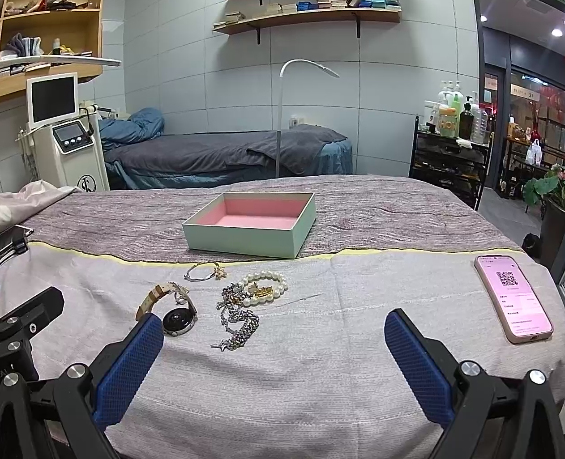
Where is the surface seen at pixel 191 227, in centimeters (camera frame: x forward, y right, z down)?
(44.1, -15.2, -0.3)

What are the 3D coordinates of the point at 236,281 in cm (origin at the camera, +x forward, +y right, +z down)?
(36.4, -6.3, 7.1)

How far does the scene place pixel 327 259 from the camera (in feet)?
1.265

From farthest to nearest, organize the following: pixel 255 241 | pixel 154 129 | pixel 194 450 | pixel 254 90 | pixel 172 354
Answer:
pixel 154 129, pixel 254 90, pixel 255 241, pixel 172 354, pixel 194 450

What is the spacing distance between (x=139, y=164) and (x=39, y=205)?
2.884 ft

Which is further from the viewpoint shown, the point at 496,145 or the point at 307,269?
the point at 496,145

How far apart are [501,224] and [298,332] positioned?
3367 millimetres

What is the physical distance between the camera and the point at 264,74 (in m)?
1.646

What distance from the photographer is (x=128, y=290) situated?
35.5 centimetres

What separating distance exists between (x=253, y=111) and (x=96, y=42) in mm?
1229

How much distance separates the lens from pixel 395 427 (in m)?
0.167

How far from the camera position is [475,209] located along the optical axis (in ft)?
3.182

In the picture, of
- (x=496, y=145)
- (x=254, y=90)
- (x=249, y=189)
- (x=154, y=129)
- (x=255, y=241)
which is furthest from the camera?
(x=496, y=145)

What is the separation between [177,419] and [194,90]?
224.6 cm

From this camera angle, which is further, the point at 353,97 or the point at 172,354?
the point at 353,97

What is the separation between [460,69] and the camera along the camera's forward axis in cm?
110.3

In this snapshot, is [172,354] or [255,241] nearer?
[172,354]

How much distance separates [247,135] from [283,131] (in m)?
0.499

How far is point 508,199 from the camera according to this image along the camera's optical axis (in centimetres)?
321.1

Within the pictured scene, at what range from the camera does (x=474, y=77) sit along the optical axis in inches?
42.48

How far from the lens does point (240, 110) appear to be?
184.4cm

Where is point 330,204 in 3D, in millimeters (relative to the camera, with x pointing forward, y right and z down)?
(563, 100, -53)

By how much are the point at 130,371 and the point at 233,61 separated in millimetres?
2067
